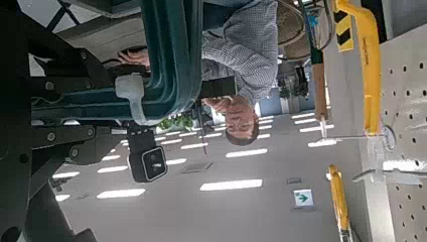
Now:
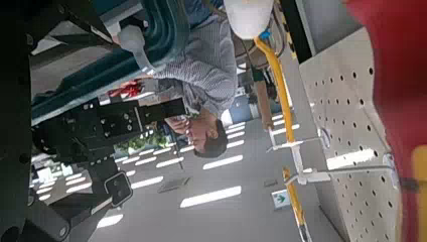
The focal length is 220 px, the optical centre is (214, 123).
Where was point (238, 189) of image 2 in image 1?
[259, 181]
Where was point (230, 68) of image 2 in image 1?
[271, 54]
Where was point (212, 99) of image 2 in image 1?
[249, 86]
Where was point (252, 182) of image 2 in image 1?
[274, 176]
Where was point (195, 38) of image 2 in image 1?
[238, 21]
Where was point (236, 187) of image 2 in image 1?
[257, 179]
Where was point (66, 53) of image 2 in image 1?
[113, 24]
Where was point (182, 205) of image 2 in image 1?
[202, 189]
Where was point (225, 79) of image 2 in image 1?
[264, 65]
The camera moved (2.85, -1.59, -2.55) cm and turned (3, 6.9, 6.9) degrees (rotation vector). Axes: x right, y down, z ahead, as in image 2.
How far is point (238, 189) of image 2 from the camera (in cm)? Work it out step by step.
Same point in image 1: (259, 181)
Lens distortion: small
Corrected for the turn = (259, 181) rotated by (-3, -6.9, -6.9) degrees = (240, 188)
Shift in x = 240 - 238 = 2 px, too small to triangulate
Depth ≈ 387.3 cm
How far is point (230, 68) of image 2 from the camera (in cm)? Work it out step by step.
Same point in image 1: (271, 54)
Lens distortion: small
Corrected for the turn = (271, 54) rotated by (-3, -6.9, -6.9) degrees = (235, 63)
Shift in x = 235 - 230 = 5 px, too small to triangulate
Depth ≈ 116.2 cm
